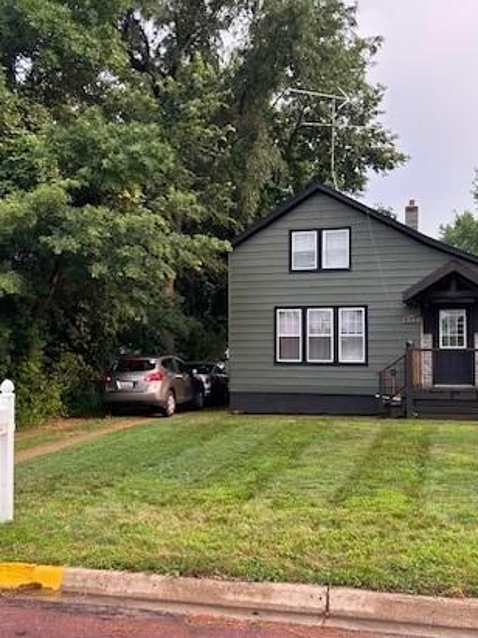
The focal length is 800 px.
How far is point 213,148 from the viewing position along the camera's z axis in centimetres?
2278

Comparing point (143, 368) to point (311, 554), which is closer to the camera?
point (311, 554)

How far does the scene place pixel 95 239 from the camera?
47.7ft

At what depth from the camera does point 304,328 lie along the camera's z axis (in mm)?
19261

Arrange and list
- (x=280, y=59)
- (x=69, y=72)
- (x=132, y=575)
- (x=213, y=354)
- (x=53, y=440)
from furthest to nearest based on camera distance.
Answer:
(x=213, y=354) → (x=280, y=59) → (x=69, y=72) → (x=53, y=440) → (x=132, y=575)

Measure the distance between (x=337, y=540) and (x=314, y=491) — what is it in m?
1.89

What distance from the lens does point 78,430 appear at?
579 inches

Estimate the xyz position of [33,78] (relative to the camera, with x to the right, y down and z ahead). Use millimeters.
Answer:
(-4674, -5469, 17953)

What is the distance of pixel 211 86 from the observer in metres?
23.1

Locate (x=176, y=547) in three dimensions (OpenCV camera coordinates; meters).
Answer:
(-0.48, 1.73, 6.04)

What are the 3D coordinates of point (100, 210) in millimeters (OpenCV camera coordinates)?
(-2611, -2042, 14908)

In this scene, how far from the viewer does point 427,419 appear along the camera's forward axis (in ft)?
56.1

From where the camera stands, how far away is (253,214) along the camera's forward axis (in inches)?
994

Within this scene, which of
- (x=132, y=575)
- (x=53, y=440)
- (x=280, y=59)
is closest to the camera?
(x=132, y=575)

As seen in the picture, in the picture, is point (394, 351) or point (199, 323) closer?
point (394, 351)

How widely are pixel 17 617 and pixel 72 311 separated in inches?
550

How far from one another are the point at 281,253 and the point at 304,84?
7107 millimetres

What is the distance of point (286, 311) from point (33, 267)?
6.43 m

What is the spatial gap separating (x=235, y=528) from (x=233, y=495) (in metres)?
1.29

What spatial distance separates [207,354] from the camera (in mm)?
27918

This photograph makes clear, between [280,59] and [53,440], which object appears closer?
[53,440]

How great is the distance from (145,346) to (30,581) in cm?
1724

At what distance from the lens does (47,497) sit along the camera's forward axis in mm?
7837
